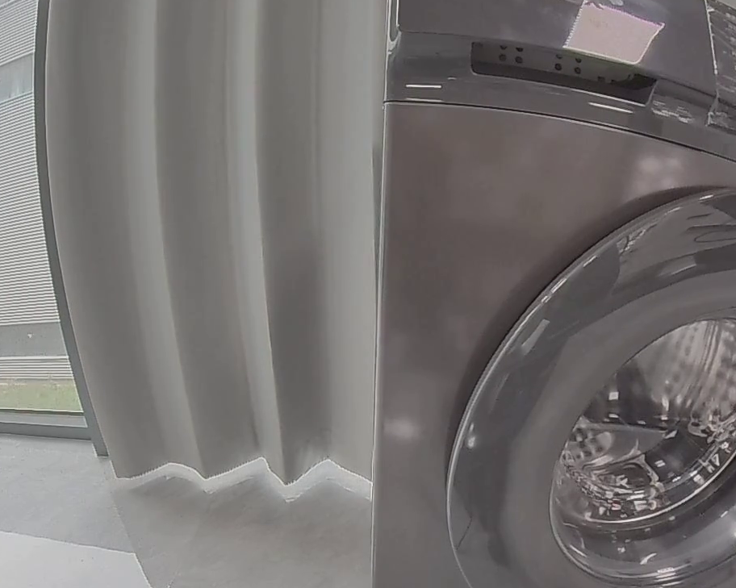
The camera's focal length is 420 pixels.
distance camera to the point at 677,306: 26cm
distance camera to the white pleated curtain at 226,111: 79cm
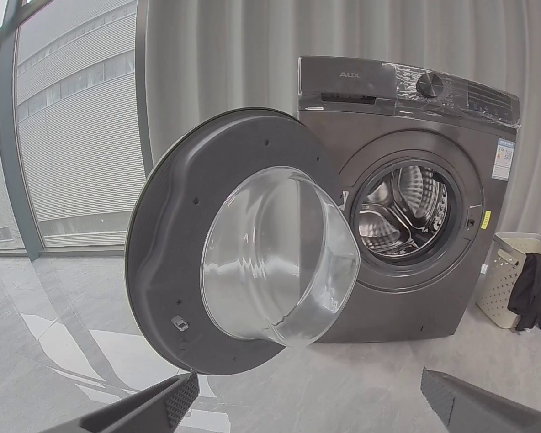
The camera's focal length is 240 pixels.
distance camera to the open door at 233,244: 30cm
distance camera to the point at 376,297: 64cm
